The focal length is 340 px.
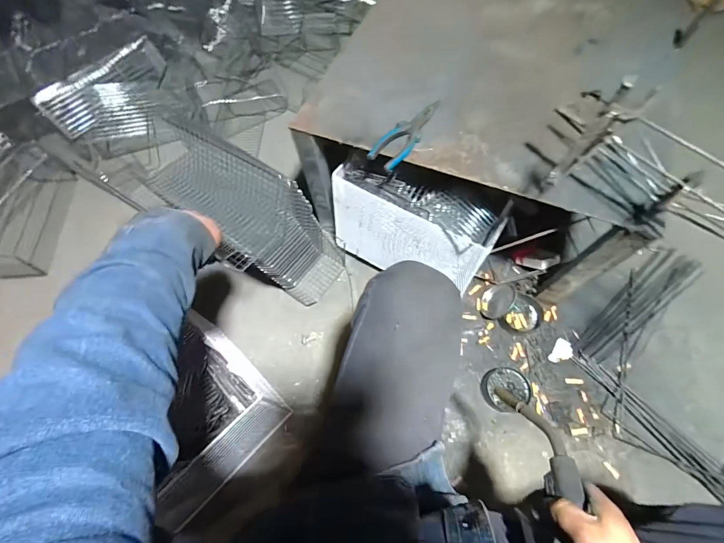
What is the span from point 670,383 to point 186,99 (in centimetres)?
160.4

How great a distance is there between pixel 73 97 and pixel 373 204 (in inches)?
35.59

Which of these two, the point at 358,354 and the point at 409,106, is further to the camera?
the point at 409,106

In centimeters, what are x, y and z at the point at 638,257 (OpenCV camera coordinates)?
(72.3, -3.7, 90.1)

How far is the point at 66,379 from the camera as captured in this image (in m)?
0.21

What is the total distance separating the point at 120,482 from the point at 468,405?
751 mm

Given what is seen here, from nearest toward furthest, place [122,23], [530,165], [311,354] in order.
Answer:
[530,165]
[311,354]
[122,23]

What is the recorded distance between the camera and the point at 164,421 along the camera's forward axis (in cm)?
23.9

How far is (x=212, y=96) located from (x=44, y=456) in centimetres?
125.9

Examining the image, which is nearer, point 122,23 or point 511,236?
point 511,236

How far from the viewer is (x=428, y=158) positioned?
61.5 centimetres

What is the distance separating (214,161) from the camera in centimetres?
67.7

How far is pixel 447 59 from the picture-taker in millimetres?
699

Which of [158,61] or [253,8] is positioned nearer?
[158,61]

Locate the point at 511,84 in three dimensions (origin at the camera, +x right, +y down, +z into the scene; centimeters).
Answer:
(29.0, -36.5, 67.1)

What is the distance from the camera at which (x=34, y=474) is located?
0.17 meters

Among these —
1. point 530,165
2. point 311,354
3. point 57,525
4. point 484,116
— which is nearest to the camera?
point 57,525

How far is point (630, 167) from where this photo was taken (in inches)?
19.56

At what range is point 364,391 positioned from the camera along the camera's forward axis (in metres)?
0.38

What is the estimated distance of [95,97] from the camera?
978mm

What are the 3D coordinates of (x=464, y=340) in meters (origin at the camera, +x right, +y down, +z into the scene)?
(0.256, 0.172, 0.858)

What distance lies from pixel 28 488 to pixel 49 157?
1.30 meters

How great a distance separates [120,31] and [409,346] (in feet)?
4.81
